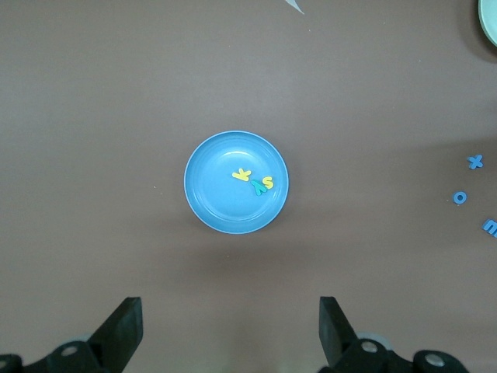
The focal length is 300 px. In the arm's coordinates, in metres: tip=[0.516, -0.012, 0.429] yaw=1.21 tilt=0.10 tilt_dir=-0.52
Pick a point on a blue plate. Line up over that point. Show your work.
Blue plate: pixel (210, 198)
Spot straight below the gripper: (249, 181)
Error right in the image: about -0.076 m
Error up in the image: about -0.033 m
Image right, in the arm's axes = (cos(yaw), sin(yaw)) = (cos(1.21), sin(1.21)) = (0.353, 0.936)
Image up, in the arm's axes = (-sin(yaw), cos(yaw)) = (-0.936, 0.353)
Move = error right * image right + error up * image up = -0.076 * (0.353, 0.936) + (-0.033) * (-0.936, 0.353) = (0.004, -0.083) m
New position = tip + move = (0.516, -0.012) + (0.004, -0.083) = (0.520, -0.095) m
Length of the move = sqrt(0.004^2 + (-0.083)^2) = 0.083 m
Lined up already (within 0.02 m)? 0.083 >= 0.02, so no
